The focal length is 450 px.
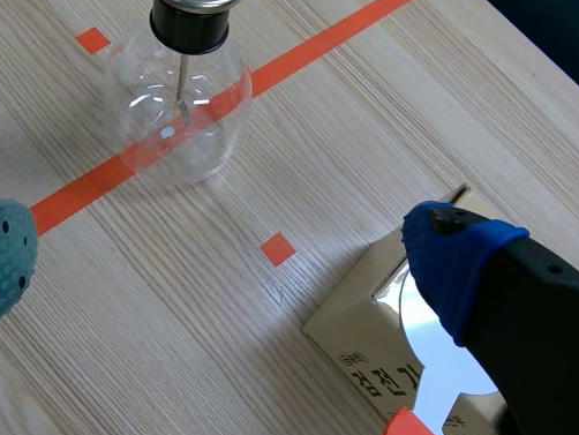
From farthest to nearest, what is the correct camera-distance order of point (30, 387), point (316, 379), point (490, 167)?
point (490, 167)
point (316, 379)
point (30, 387)

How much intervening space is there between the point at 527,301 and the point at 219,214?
0.257m

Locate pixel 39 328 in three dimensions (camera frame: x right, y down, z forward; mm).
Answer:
(-149, 66, 262)

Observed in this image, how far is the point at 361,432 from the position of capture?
11.34 inches

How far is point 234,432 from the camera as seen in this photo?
0.269m

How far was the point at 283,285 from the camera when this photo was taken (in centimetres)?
31.1

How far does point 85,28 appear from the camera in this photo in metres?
0.349

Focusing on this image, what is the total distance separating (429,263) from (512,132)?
1.212 feet

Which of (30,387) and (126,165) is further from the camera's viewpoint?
(126,165)

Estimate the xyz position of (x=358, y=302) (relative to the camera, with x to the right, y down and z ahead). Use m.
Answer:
(0.034, 0.042, 0.228)

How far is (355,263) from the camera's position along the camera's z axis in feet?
1.089

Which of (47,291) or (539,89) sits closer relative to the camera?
(47,291)

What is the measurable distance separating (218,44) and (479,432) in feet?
0.727

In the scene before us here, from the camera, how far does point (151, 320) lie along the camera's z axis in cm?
28.0

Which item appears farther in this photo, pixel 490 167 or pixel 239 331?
pixel 490 167

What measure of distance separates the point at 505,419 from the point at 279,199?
196 mm

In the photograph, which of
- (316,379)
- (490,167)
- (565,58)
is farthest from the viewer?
(565,58)

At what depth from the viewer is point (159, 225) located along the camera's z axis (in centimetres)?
30.5

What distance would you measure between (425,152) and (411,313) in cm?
20.8

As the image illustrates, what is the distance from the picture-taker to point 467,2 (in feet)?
1.567

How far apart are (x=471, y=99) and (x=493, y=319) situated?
1.253 feet

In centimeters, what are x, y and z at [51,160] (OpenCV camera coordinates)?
(-16.4, -3.9, 30.1)

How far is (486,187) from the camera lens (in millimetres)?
388
